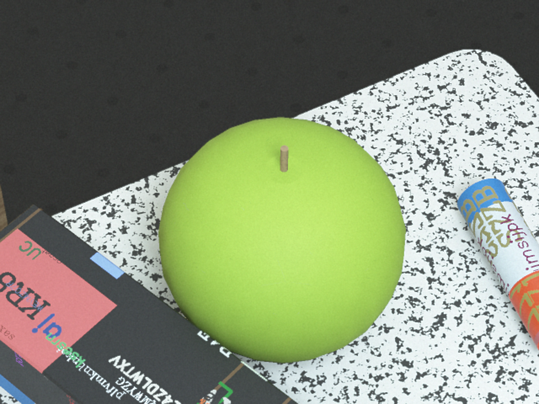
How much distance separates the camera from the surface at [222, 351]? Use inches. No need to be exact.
about 21 in
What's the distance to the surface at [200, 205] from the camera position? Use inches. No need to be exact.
about 21 in
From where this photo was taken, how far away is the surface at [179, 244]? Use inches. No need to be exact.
about 21 in
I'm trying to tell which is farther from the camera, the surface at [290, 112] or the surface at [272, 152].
the surface at [290, 112]
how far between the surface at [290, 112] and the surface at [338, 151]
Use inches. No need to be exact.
about 39 in
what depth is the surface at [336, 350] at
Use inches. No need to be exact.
about 23 in
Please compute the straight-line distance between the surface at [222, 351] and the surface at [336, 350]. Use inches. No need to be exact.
about 2 in
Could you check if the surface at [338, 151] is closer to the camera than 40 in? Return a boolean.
true
